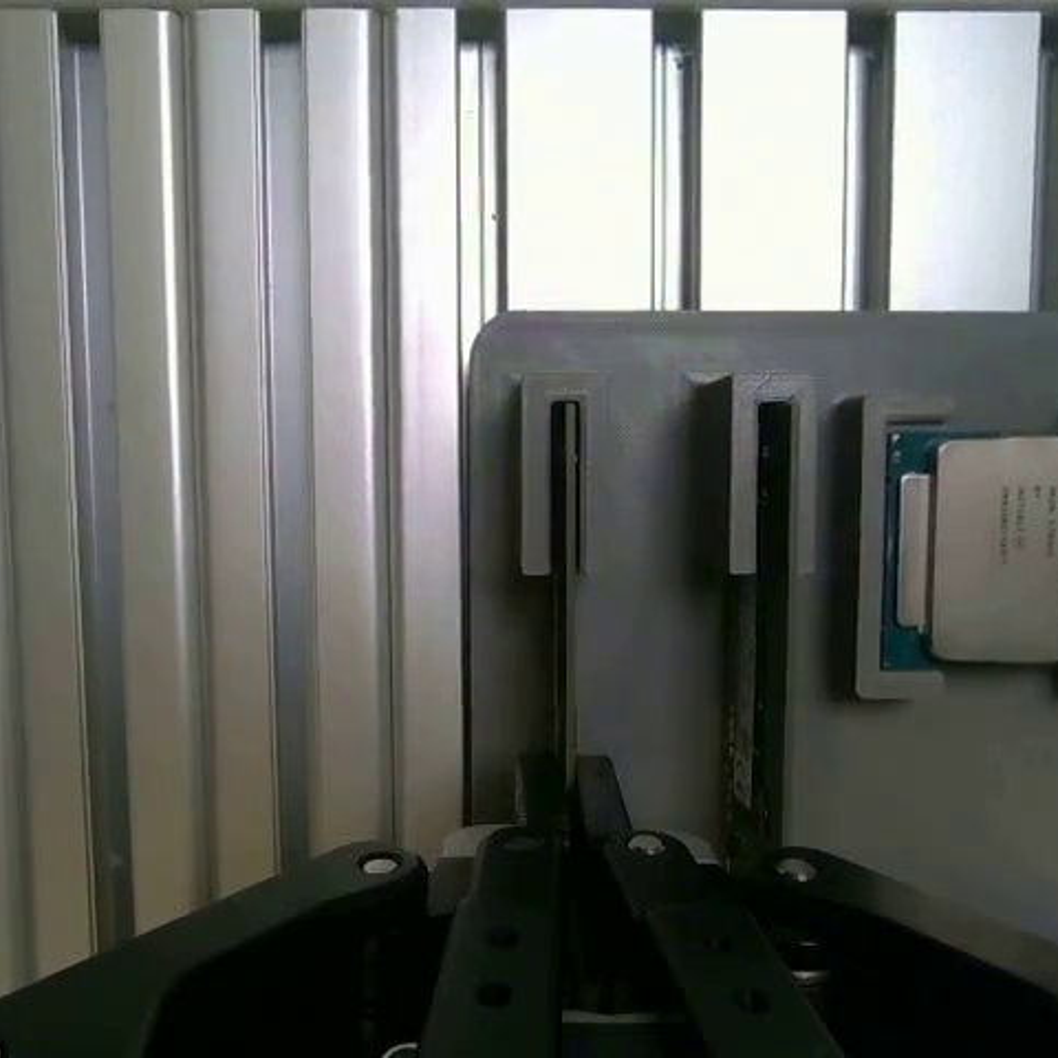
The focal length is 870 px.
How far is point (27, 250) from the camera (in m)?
0.178
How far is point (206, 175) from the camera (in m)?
0.177
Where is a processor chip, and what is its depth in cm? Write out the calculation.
Position in the image: (1032, 512)
Endpoints: (1026, 661), (1035, 436)
Apparent span = sqrt((1035 - 1026)^2 + (661 - 436)^2) = 225 px
Real span: about 4.2 cm
Depth = focal length * real span / apparent span = 870 * 4.2 / 225 = 16.2 cm
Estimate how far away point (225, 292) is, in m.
0.179
